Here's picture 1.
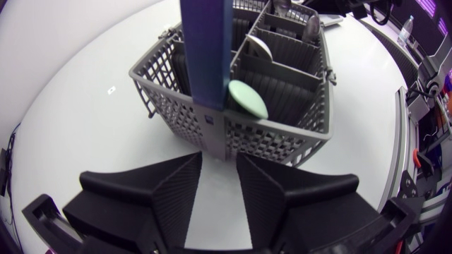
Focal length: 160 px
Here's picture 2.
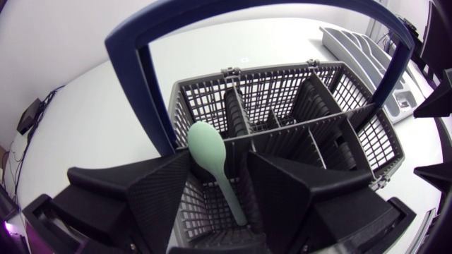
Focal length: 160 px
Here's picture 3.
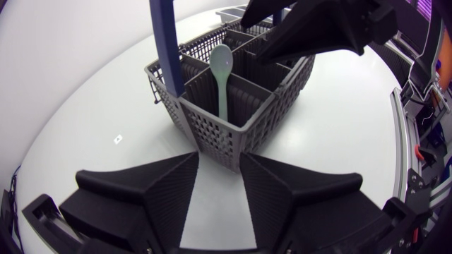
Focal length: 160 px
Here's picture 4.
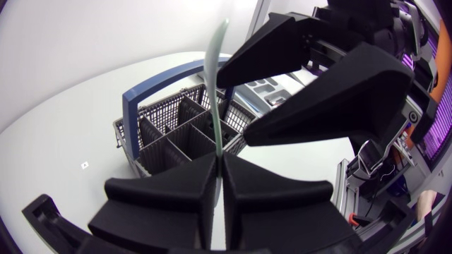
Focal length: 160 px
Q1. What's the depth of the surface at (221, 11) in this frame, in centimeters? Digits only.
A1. 86

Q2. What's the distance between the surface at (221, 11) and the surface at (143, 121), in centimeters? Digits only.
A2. 91

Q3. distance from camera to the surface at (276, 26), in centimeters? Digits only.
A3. 10

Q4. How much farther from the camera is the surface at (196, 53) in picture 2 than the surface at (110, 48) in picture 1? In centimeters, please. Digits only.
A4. 20

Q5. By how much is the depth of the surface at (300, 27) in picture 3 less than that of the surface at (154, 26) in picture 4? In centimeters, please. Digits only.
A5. 52

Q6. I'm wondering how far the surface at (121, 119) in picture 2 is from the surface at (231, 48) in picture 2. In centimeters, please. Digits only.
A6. 44

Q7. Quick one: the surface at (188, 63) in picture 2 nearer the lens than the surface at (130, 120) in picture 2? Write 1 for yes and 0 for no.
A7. 0

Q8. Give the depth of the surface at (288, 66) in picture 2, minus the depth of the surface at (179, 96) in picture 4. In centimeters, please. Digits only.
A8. -7

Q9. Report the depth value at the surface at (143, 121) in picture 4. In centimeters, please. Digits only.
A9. 26

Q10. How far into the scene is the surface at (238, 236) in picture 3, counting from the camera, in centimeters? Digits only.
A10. 15

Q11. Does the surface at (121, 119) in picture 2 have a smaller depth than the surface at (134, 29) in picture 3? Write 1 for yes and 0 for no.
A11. 1

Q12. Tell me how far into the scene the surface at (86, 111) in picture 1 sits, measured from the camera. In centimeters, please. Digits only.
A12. 24

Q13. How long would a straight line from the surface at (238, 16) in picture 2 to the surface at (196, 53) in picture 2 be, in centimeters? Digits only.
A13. 33

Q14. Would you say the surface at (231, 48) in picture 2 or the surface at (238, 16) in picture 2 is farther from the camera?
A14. surface at (238, 16) in picture 2

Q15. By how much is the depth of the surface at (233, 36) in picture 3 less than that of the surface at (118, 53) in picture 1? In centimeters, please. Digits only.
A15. 8

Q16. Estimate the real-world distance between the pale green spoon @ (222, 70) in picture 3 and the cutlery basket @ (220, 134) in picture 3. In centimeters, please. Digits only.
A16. 7

